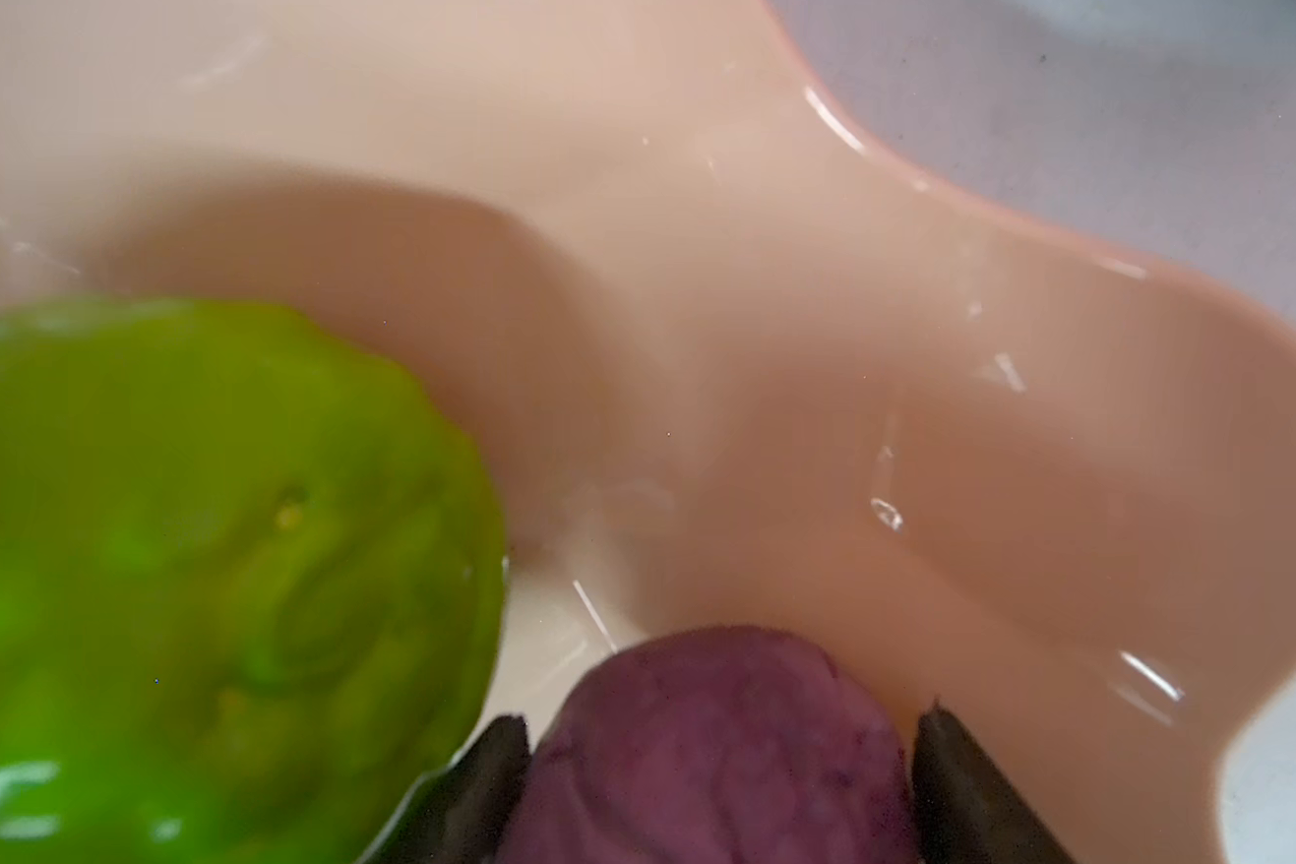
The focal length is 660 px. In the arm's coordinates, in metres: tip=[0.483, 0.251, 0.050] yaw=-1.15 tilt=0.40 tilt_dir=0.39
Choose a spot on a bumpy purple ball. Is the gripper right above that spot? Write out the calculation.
Bumpy purple ball: at (714, 786)
Going straight down, the gripper lands at: (718, 749)
Gap right in the picture ≈ 0.000 m
Gap up in the picture ≈ 0.009 m (as if seen from straight overhead; perspective puts the point's pixel below the landing spot)
Picture right, in the arm's axes = (cos(yaw), sin(yaw)) = (cos(-1.15), sin(-1.15)) = (0.408, -0.913)
Picture up, in the arm's axes = (-sin(yaw), cos(yaw)) = (0.913, 0.408)
Move = gap right * picture right + gap up * picture up = 0.000 * (0.408, -0.913) + 0.009 * (0.913, 0.408) = (0.008, 0.004) m
Target = tip + move = (0.483, 0.251) + (0.008, 0.004) = (0.491, 0.255) m
Length of the move = sqrt(0.008^2 + 0.004^2) = 0.009 m
Lined up (within 0.02 m)? 0.009 < 0.02, so yes
